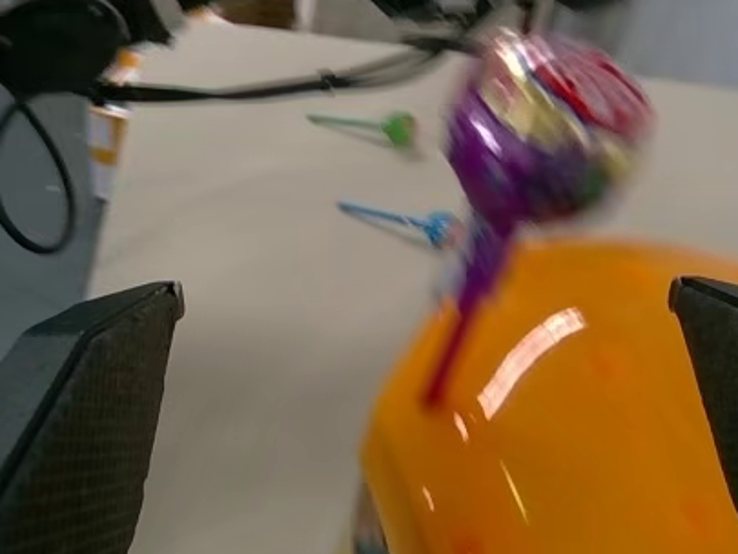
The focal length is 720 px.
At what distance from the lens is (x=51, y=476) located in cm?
6.6

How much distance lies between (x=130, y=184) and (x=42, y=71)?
14.7 centimetres

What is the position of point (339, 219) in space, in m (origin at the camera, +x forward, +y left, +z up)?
(0.490, 0.020, 0.040)

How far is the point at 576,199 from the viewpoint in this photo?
9.9 cm

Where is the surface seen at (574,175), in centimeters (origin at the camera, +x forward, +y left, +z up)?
(9.8, -2.8, 1.4)

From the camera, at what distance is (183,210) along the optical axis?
0.470 meters

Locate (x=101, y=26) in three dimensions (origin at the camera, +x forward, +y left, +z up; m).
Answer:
(0.332, 0.125, 0.117)

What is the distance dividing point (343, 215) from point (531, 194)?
15.63 inches

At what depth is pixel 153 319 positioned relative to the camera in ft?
0.314

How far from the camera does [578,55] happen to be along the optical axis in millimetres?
105

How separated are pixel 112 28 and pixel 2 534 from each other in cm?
32.2

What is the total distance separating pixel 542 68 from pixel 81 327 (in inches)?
2.81

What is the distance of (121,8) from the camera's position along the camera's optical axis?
33.9cm

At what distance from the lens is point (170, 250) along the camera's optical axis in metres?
0.442

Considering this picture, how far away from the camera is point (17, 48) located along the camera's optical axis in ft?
1.057

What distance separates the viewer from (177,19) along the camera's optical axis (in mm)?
354
